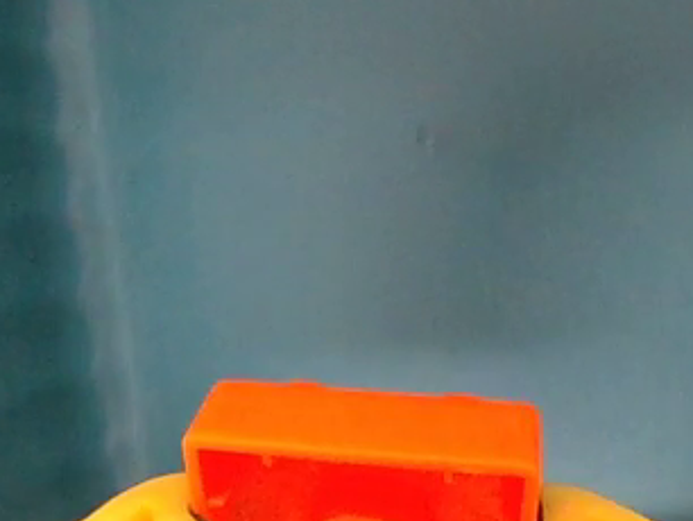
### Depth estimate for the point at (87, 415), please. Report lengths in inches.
6.8 inches

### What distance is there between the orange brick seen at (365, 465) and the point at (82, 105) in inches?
4.4 inches

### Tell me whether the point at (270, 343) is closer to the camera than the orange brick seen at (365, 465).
no

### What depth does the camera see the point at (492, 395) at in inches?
6.2 inches

